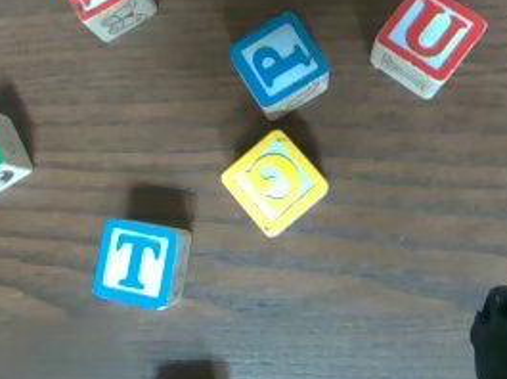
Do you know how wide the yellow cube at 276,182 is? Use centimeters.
2.9 cm.
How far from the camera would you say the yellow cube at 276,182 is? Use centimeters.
23.3 cm.
